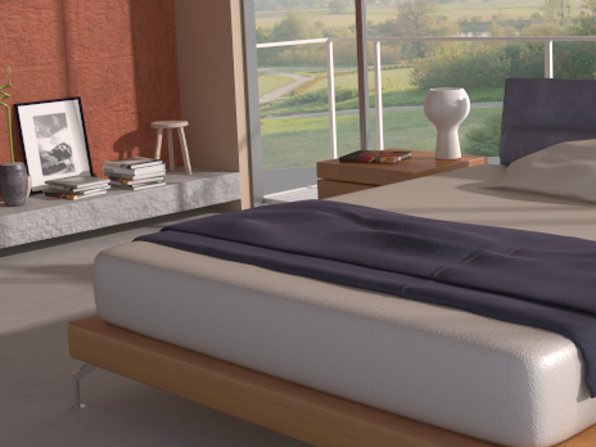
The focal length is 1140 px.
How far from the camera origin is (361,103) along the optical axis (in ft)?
21.9

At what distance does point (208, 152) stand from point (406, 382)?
4.82m

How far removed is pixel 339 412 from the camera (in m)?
3.04

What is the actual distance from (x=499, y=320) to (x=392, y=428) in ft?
1.25

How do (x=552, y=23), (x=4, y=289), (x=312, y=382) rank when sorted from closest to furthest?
(x=312, y=382) → (x=4, y=289) → (x=552, y=23)

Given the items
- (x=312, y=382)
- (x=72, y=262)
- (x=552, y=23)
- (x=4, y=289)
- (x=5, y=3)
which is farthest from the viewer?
(x=552, y=23)

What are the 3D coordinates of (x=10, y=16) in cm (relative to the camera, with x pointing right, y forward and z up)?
(-172, 673, 124)

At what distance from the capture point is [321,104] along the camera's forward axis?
79.7 feet

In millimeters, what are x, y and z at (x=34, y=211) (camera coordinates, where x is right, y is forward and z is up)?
(-1472, 6335, 69)

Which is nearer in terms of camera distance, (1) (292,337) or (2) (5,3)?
(1) (292,337)

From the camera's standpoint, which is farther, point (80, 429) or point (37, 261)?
point (37, 261)

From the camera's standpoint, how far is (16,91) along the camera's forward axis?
6.81m

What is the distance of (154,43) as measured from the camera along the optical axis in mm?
7479

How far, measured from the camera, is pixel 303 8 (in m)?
23.9

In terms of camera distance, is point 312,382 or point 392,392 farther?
point 312,382

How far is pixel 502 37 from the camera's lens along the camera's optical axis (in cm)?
674

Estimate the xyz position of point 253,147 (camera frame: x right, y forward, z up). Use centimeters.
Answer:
(-29, 738, 50)

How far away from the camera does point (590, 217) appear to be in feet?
13.2

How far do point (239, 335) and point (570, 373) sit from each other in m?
1.03

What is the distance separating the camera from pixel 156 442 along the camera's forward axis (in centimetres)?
369

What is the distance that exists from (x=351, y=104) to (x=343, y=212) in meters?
20.4

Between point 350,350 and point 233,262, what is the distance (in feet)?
2.35

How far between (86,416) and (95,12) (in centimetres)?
381
